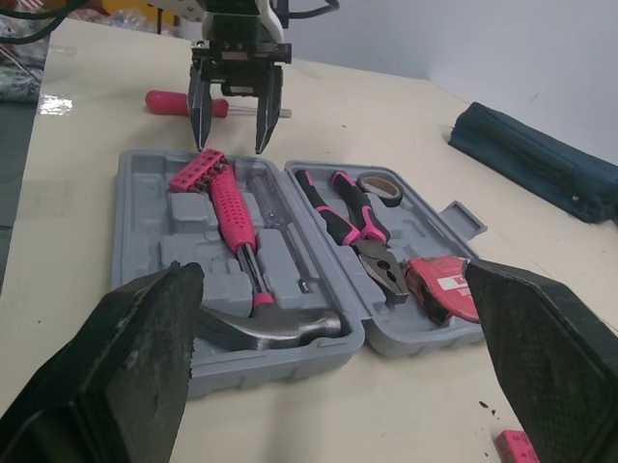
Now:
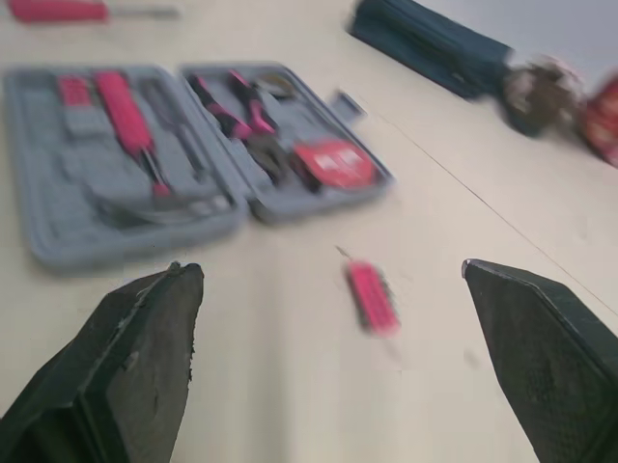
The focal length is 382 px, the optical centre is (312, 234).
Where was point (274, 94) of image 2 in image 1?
[381, 197]
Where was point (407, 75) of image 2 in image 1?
[513, 189]
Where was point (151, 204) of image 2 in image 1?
[252, 317]
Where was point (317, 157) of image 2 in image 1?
[437, 275]
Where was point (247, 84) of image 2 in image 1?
[354, 184]
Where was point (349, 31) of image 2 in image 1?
[448, 141]
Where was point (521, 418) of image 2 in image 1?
on the gripper
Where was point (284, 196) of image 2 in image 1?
[402, 320]
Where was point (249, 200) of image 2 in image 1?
[363, 321]
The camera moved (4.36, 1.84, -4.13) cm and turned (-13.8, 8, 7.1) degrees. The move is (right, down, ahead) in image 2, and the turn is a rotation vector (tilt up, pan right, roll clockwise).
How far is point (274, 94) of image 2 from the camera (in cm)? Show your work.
Match in image 1: (381, 197)
Lens distortion: small
Corrected for the turn = (381, 197) rotated by (13.8, -8, -7.1) degrees = (318, 96)
Shift in x = 318 - 274 = 44 px
Pixels from centre = 318 - 312 = 6 px
Depth = (focal length * move right - pixels from centre * move ahead) / shift = (382 * 4.36 - 6 * (-4.13)) / 44 = (1665.52 - (-24.78)) / 44 = 1690.3 / 44 = 38.4 cm
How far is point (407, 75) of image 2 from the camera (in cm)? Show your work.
Match in image 1: (513, 189)
Lens distortion: small
Corrected for the turn = (513, 189) rotated by (13.8, -8, -7.1) degrees = (447, 75)
Shift in x = 447 - 407 = 40 px
Pixels from centre = 447 - 312 = 135 px
Depth = (focal length * move right - pixels from centre * move ahead) / shift = (382 * 4.36 - 135 * (-4.13)) / 40 = (1665.52 - (-557.55)) / 40 = 2223.07 / 40 = 55.6 cm
